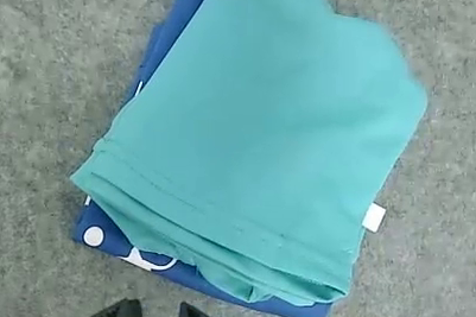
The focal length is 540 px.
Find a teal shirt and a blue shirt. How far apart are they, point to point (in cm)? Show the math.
Teal shirt: at (262, 146), depth ≈ 27.5 cm
Blue shirt: at (179, 271), depth ≈ 28.7 cm
Difference in the image plane ≈ 7.7 cm
Depth difference = 28.7 − 27.5 = 1.2 cm
Straight-line distance = √(difference in the image plane² + depth difference²) = √(7.7² + 1.2²) = 7.8 cm
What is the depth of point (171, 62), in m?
0.268
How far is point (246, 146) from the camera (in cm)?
27.3
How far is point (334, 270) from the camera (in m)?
0.266
